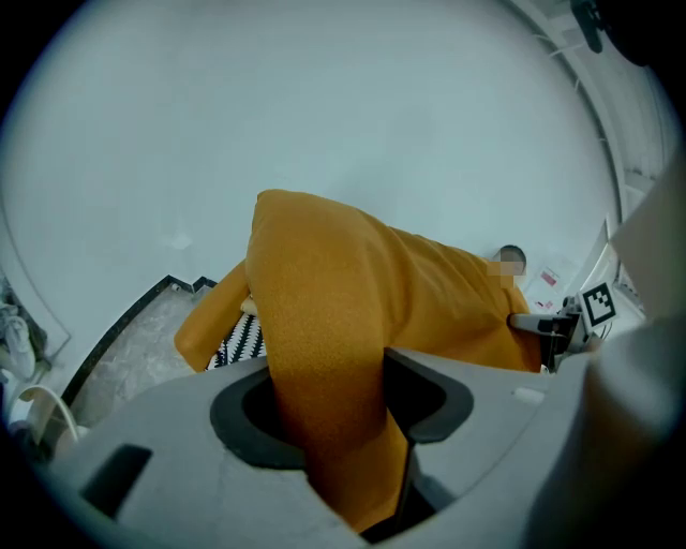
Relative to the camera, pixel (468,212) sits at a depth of 75.0 cm.
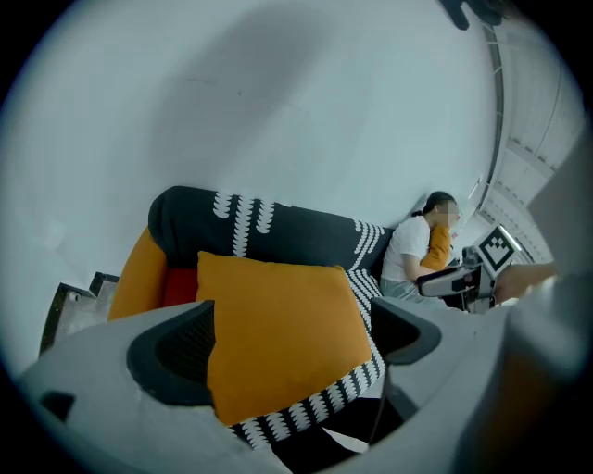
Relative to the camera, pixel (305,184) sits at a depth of 46.1 cm.
